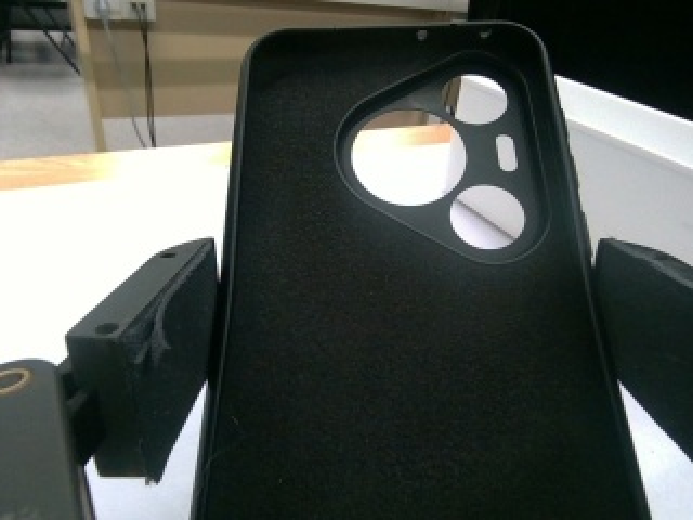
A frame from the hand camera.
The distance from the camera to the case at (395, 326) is 9 cm.
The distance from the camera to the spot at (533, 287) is 9 cm.
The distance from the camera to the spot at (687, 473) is 19 cm.
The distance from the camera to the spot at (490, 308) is 9 cm.
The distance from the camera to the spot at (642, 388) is 8 cm.
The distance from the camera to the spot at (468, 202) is 36 cm.
